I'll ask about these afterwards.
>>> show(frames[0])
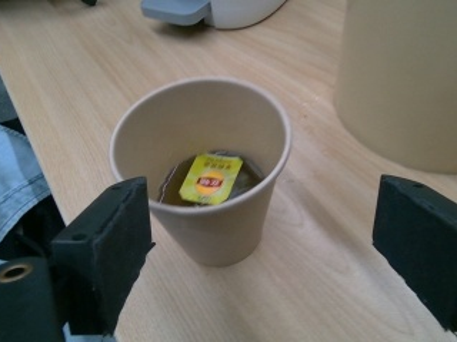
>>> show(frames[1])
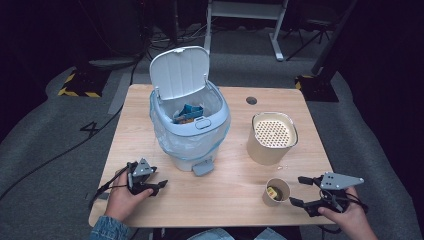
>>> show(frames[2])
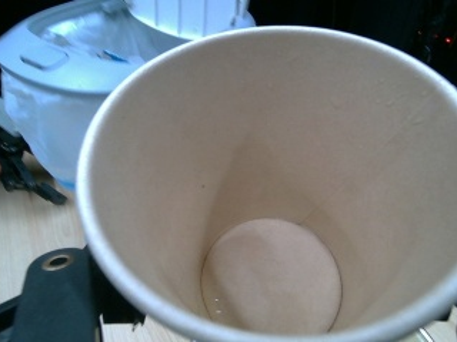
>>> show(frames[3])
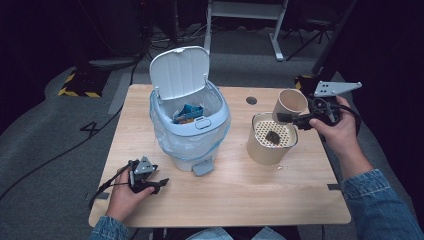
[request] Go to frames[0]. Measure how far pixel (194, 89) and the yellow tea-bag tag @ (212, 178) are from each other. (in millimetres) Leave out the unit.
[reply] 49
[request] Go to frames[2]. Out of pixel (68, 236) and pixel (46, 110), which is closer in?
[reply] pixel (46, 110)
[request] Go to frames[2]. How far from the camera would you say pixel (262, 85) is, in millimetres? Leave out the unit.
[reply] 106
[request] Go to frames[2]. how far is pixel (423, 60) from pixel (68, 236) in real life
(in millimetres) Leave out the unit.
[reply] 1999
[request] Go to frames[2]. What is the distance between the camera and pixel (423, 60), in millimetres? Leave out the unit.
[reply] 1730
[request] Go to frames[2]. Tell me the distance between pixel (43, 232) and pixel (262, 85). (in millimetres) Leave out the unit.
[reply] 416
